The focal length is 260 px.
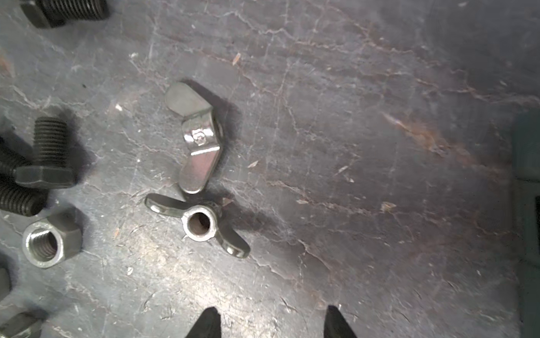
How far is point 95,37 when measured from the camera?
5.72 inches

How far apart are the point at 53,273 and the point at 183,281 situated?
3.02 inches

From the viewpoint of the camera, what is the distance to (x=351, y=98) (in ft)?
0.458

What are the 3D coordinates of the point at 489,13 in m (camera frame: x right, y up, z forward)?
(0.114, 0.075, 0.136)

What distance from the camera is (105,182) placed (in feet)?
0.481

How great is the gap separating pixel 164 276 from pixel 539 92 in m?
0.224

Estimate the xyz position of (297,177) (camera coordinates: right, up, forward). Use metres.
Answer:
(0.015, -0.004, 0.142)

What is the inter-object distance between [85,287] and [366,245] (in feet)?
0.535

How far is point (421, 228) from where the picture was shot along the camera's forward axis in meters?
0.139

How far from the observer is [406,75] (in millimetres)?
138

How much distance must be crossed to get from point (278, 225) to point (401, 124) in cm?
8.4

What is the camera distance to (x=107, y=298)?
14.8cm

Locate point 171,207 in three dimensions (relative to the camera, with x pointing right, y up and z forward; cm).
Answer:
(-5.0, -1.8, 13.0)

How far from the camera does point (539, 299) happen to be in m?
0.124

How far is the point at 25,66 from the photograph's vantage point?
14.7 cm

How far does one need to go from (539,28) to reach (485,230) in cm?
10.2

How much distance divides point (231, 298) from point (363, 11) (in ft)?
0.536

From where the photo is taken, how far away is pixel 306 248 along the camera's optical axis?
5.61 inches
